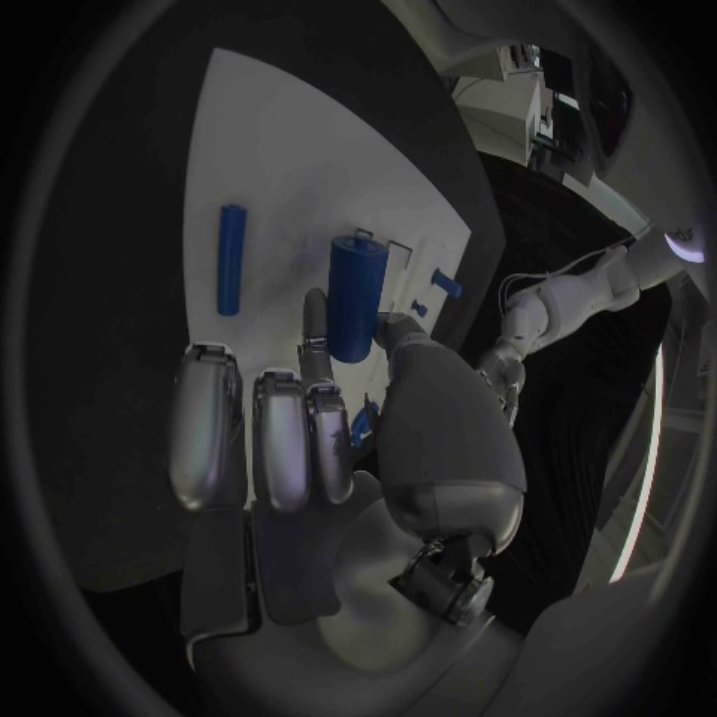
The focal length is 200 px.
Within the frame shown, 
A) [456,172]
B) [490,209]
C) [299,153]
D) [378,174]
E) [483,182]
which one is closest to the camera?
[299,153]

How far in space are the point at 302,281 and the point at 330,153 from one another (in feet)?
0.26

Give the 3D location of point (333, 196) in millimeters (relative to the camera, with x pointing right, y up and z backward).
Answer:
(-16, 92, -128)

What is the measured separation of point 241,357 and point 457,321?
52.5cm

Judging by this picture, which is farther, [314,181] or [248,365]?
[248,365]

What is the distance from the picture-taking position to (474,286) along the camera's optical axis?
1.547ft

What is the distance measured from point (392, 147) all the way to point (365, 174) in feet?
0.12

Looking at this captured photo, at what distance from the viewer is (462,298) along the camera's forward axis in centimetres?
44.1

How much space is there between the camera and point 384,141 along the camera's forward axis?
12.8 cm

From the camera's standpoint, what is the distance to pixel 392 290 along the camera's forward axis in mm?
201

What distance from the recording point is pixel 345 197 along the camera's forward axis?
13.5 cm

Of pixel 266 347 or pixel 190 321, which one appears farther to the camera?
pixel 266 347

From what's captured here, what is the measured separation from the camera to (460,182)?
0.22 meters

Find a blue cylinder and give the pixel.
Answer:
[357,296]

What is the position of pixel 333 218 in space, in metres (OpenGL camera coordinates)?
(-0.016, 0.082, -0.138)

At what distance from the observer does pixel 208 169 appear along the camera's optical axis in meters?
0.07

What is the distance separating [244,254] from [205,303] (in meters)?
0.04

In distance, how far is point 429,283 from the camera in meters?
0.28
